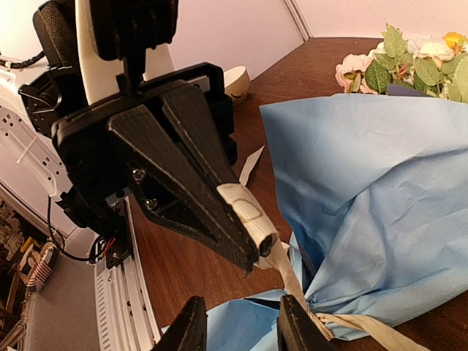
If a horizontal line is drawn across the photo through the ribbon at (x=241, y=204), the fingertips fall below it.
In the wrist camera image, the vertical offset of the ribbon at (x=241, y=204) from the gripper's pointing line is 43 mm up.
